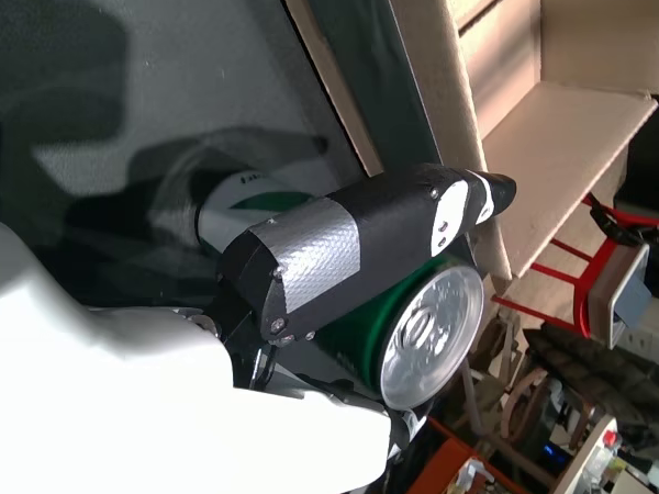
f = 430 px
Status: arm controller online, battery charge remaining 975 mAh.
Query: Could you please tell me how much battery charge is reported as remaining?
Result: 975 mAh
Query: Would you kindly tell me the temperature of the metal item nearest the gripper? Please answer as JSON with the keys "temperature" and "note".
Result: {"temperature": null, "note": "The temperature can't be told from a photo."}
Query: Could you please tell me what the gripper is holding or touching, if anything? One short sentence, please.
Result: The gripper is holding a green can with a silver end.
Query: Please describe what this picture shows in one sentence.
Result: A black and white robotic gripper grasps a green can over a dark surface, with open cardboard, a red-framed object and assorted clutter in the background.
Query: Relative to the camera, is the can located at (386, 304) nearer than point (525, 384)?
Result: yes
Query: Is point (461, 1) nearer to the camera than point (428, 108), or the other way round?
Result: point (428, 108)
